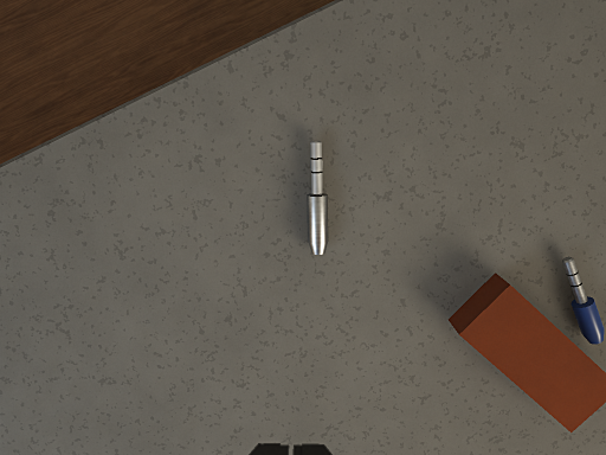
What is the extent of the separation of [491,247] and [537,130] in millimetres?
71

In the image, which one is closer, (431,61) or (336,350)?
(431,61)

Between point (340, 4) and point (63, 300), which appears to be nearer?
point (340, 4)

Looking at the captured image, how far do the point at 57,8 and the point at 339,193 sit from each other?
85.4 cm

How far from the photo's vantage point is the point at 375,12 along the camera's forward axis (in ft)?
0.87

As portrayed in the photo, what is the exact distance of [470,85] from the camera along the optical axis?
275mm

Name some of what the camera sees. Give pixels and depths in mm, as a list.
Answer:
- plug (317, 204): 276 mm
- block (532, 352): 289 mm

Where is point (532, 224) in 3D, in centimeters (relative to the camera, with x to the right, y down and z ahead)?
(13.5, -0.2, 29.4)

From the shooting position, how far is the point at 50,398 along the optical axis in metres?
0.31

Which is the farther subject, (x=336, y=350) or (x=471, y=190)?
(x=336, y=350)

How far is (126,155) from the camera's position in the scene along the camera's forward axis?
28.0 cm

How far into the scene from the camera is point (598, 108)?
27.9 cm

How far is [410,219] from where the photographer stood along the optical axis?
0.956 ft

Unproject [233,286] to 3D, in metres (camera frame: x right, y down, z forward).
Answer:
(-0.041, 0.035, 0.299)

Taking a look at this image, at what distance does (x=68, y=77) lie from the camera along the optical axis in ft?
3.04

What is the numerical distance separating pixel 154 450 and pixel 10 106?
2.785ft

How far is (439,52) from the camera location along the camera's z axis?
0.887ft

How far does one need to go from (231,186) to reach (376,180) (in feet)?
0.27
